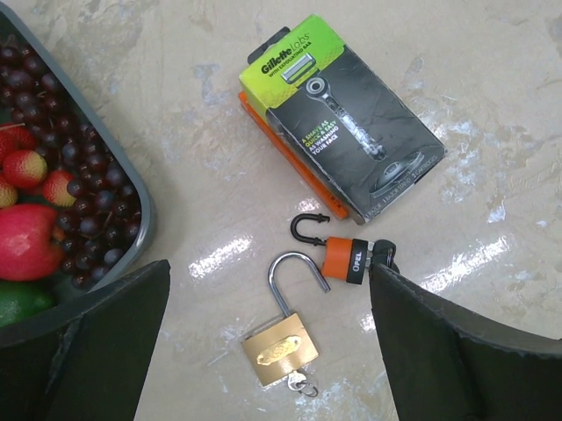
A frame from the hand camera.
From the hand's current position, the key near (300, 382) is to the right.
Laterally, the razor box near (347, 123) lies away from the gripper tips by 6 cm right.
The lateral correction needed for the orange padlock near (342, 257) is to the right.
Counting only the direction the gripper points, the brass padlock near (279, 349) is ahead of the jaw tips by 5 cm.
To be level with the orange padlock near (342, 257), the gripper must still advance 12 cm.
Along the gripper's pointing direction, the razor box near (347, 123) lies ahead of the fingertips by 18 cm.
